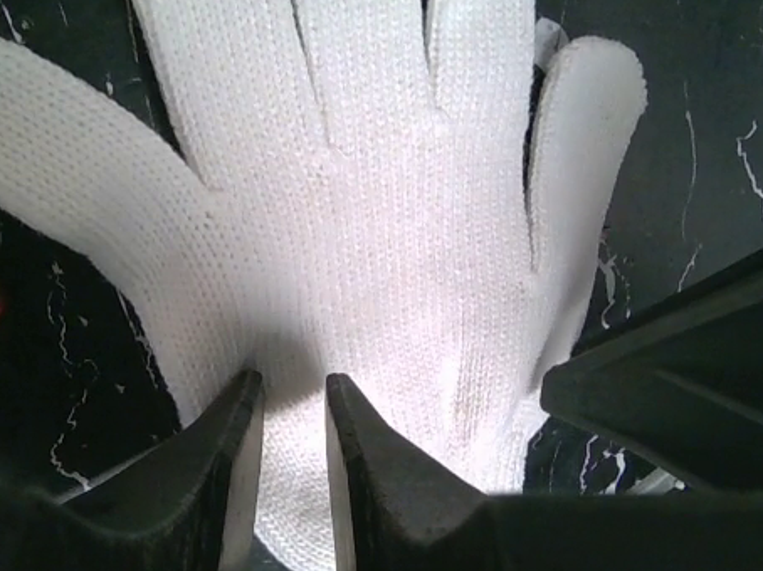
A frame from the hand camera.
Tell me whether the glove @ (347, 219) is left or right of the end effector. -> Right.
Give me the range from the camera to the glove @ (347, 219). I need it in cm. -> Roughly 14.5cm.
